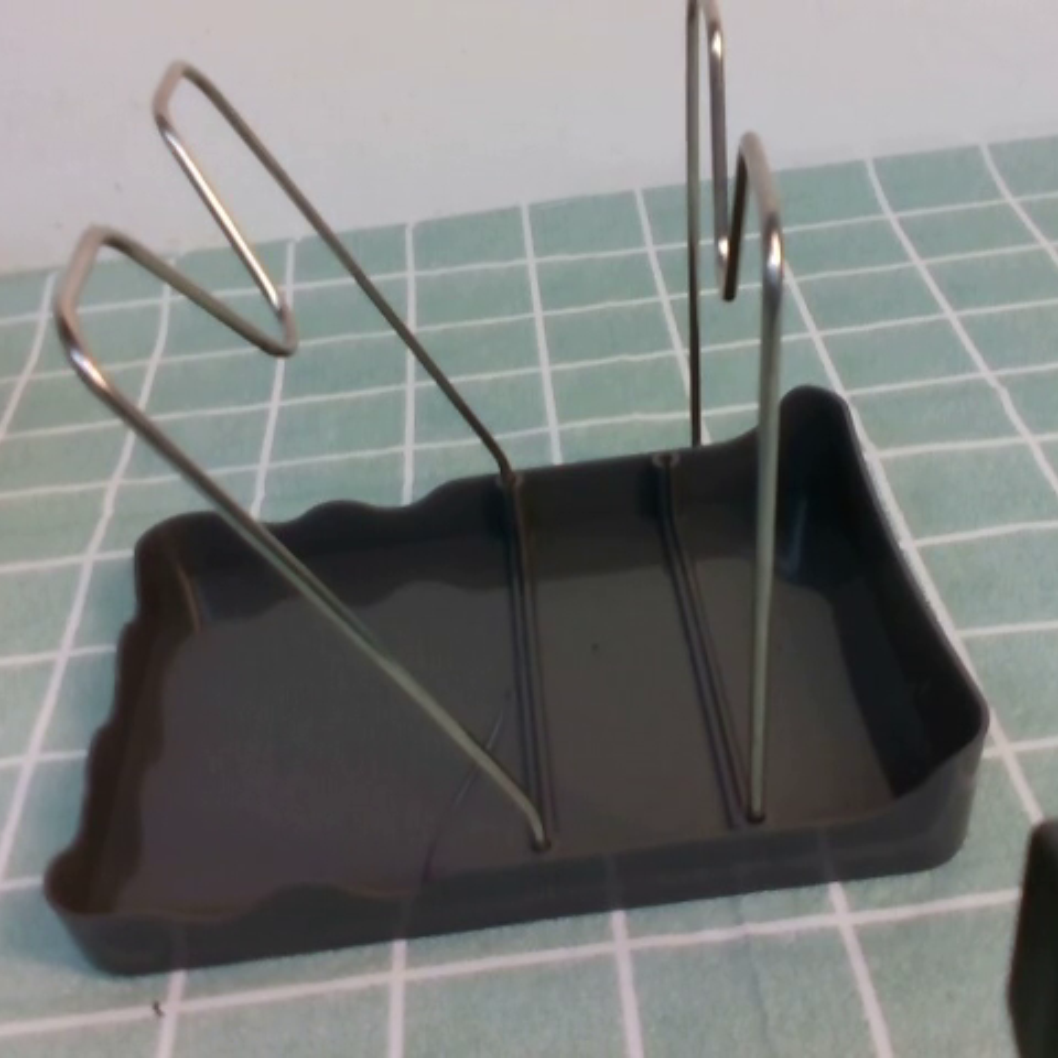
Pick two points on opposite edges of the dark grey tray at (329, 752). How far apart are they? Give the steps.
Real size: about 21.0 cm
Edge pixels: (101, 730), (936, 619)
Size in pixels = sqrt((936 - 101)^2 + (730 - 619)^2) = 842 px
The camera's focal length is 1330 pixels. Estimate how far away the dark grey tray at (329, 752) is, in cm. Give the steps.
Distance = focal length * real size / size in pixels = 1330 * 21.0 / 842 = 33.2 cm
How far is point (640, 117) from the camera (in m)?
0.561
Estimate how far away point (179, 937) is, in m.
0.290
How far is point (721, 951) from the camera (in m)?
0.295
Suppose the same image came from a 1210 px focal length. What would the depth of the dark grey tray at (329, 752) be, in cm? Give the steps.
Distance = focal length * real size / size in pixels = 1210 * 21.0 / 842 = 30.2 cm
